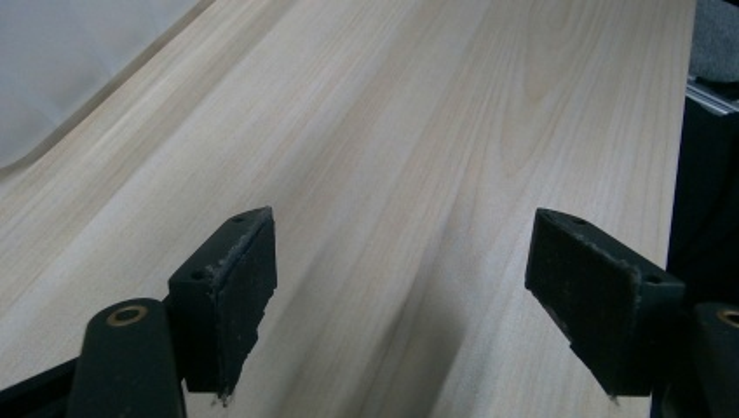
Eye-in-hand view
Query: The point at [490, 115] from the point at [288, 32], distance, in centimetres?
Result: 9.7 cm or so.
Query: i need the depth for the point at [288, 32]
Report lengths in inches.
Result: Maybe 6.6 in.
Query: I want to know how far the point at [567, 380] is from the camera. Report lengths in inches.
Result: The point at [567, 380] sits about 4.9 in away.
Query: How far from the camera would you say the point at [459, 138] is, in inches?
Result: Roughly 6.2 in.
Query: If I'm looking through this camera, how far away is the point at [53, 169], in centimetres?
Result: It's roughly 13.0 cm from the lens.
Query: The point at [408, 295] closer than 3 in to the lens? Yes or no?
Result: no
